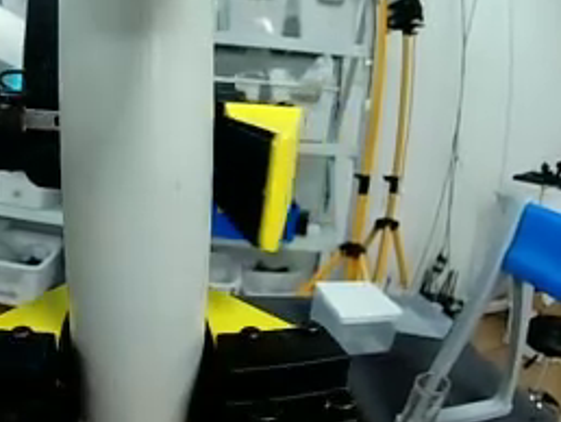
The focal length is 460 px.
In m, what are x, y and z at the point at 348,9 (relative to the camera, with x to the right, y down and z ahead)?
(0.330, -0.825, 1.822)

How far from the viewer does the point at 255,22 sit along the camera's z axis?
180.0 cm

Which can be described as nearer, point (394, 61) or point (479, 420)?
point (479, 420)

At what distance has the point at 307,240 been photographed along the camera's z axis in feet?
6.659

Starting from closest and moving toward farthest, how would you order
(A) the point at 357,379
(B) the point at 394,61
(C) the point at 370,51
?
(A) the point at 357,379 → (C) the point at 370,51 → (B) the point at 394,61

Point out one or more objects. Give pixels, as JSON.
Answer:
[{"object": "pipette", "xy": [135, 159]}]

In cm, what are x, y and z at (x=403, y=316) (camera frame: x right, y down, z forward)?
(19.0, 16.0, 66.3)

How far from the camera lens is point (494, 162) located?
9.016 feet

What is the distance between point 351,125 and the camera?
92.18 inches

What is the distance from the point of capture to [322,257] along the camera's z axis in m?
2.448

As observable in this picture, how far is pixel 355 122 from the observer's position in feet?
7.639

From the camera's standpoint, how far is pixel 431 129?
8.467ft

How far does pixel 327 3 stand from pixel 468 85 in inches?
49.29

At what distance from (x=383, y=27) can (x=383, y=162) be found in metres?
0.905

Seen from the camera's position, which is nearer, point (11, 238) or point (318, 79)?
point (318, 79)

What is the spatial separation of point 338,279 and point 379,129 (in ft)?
2.851

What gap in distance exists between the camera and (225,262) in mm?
2243

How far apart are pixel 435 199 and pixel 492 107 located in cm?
68.5
